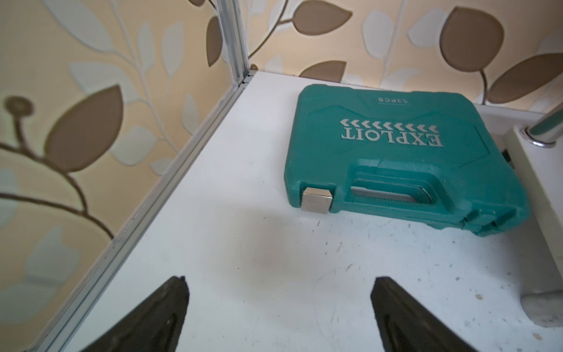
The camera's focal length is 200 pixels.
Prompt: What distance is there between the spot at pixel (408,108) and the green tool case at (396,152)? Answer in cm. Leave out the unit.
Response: 8.6

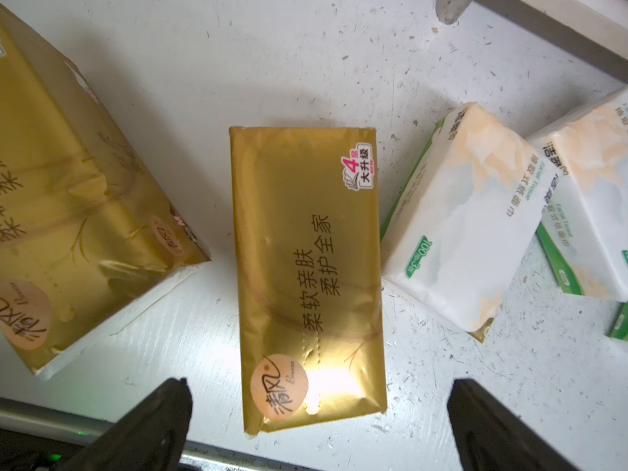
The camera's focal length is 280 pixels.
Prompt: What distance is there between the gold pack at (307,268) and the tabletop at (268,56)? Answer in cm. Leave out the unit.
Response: 17.0

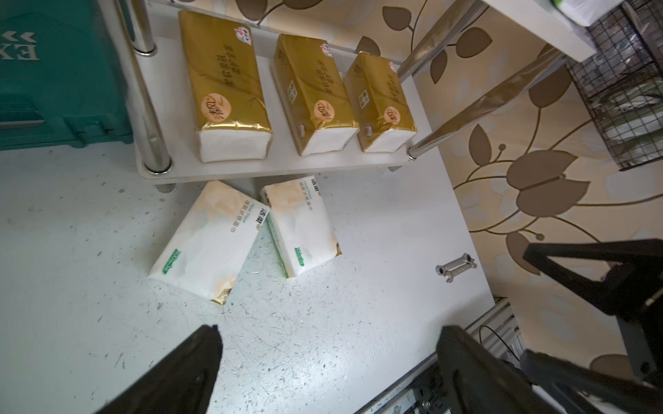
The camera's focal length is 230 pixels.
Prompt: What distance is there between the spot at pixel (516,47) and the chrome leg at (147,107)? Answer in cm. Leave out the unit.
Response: 77.0

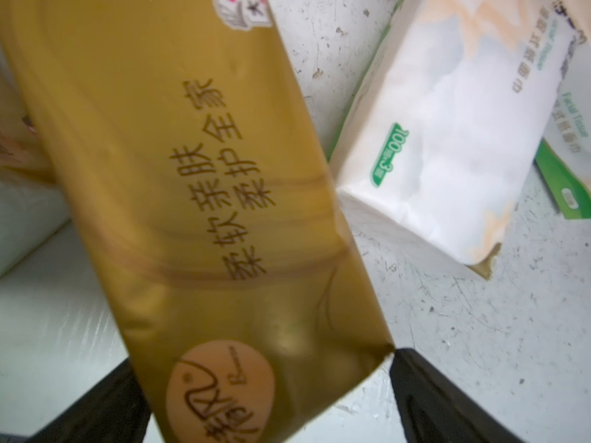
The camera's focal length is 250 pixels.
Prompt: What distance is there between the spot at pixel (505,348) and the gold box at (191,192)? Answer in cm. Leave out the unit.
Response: 23.3

